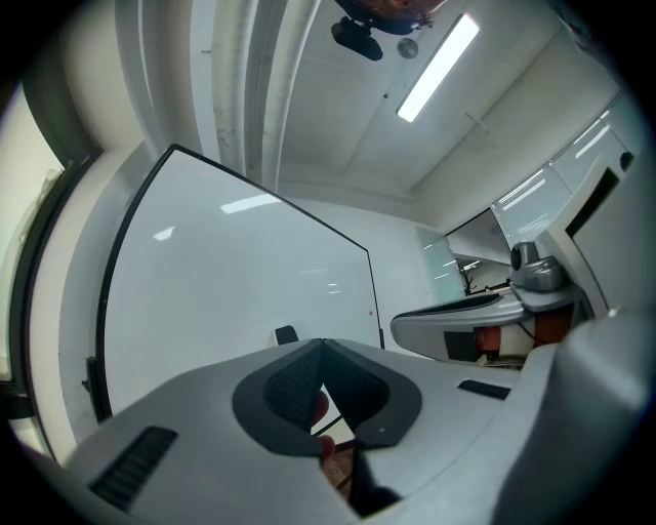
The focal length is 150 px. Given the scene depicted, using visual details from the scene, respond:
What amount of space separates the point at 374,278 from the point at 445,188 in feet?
7.635

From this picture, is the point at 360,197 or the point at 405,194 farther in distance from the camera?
the point at 405,194

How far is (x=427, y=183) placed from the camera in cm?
248.1

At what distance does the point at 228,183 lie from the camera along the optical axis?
39.6 cm

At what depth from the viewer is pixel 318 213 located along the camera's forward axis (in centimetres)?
160.4

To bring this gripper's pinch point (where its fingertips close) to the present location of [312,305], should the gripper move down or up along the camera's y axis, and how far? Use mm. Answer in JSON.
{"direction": "down", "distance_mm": 104}

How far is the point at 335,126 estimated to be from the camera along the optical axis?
1.442 m

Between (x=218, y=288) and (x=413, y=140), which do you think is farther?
(x=413, y=140)

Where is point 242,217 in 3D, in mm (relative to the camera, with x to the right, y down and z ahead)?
(-256, -135, 418)

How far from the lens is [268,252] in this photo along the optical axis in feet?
1.524

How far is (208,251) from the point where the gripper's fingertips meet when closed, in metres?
0.372

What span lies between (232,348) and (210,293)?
0.452 feet

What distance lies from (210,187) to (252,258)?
0.243 m

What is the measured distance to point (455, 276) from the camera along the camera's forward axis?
7.390 ft

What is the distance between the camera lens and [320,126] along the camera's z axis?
142.7cm

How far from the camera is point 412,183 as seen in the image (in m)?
2.545

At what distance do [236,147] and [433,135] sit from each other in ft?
8.541

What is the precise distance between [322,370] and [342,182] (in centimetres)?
240.6

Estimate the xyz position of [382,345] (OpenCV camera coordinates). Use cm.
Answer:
(38.7, 58.3, 98.5)

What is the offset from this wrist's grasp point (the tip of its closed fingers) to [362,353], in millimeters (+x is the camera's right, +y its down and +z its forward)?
(12, -1, -29)

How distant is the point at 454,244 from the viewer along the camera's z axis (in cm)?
251.7

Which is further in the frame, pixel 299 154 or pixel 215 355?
pixel 299 154

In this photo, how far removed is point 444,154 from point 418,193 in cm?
90.5

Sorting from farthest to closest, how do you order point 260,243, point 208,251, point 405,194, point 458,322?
point 405,194
point 260,243
point 208,251
point 458,322

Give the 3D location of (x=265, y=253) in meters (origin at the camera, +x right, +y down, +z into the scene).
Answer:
(-0.192, -0.028, 0.459)

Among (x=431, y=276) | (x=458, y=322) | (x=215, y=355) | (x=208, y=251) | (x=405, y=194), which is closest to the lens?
(x=458, y=322)

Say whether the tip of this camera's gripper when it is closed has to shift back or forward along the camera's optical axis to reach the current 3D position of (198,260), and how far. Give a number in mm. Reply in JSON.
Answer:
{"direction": "forward", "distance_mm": 186}
